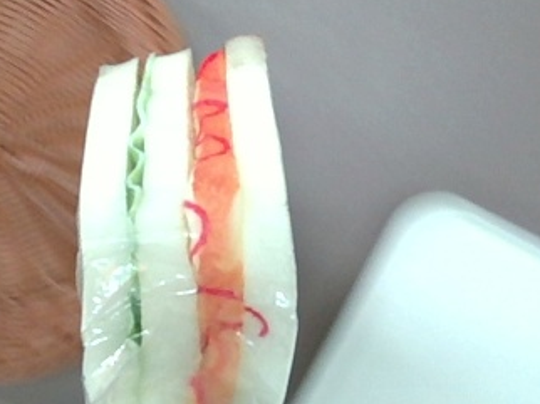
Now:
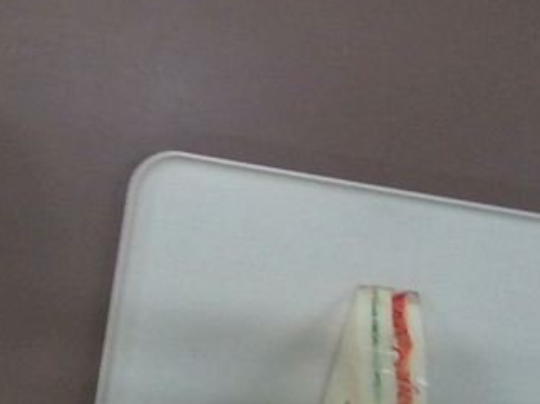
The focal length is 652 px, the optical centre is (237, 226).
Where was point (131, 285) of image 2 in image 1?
[352, 332]
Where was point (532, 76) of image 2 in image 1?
out of view
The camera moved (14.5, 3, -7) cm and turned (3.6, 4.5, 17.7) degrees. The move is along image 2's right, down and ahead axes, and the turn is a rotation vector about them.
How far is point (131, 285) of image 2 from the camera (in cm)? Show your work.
In image 1: (352, 332)
Lens distortion: small
Without the rotation = (352, 332) rotated by (-3.6, -4.5, -17.7) degrees = (334, 340)
Parallax in x = 334 − 131 = 203 px
Pixels from centre = 334 − 237 = 97 px
Depth = (focal length × move right − pixels from centre × move ahead) / parallax = (652 × 14.5 − 97 × (-7)) / 203 = (9454 − (-679)) / 203 = 10133 / 203 = 49.9 cm
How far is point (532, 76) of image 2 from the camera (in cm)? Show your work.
In image 1: out of view, so can't triangulate
Estimated depth ≈ 50.0 cm
